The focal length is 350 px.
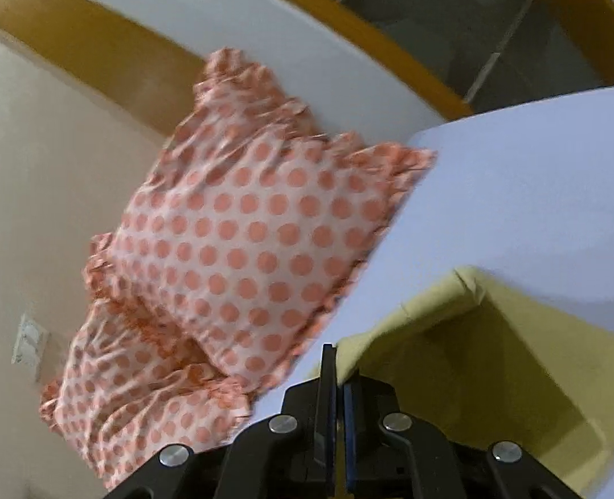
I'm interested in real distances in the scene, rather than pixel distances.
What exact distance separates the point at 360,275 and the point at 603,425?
0.355 metres

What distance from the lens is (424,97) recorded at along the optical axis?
25.51 inches

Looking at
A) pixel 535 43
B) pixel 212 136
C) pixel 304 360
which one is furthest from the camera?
pixel 535 43

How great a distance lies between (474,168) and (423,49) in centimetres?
84.5

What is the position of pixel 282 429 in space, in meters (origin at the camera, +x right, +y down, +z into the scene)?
(-0.006, 0.041, 0.073)

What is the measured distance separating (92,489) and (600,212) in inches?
47.96

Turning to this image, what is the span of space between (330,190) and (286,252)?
98 millimetres

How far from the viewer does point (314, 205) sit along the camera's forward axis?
44.8 cm

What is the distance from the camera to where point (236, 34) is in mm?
581

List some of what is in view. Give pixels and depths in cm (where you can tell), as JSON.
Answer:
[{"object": "polka-dot pillows", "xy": [249, 260], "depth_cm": 45.3}, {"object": "pants", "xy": [528, 368]}]

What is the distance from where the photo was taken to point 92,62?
547mm

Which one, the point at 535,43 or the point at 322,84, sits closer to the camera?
the point at 322,84

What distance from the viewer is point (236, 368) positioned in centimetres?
48.4

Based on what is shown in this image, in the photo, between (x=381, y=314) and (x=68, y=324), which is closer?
(x=381, y=314)

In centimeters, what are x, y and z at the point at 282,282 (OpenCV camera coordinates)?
(-3.1, 4.2, 45.0)

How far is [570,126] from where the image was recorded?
217mm

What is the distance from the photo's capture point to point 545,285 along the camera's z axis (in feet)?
0.564

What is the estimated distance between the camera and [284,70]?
606 millimetres
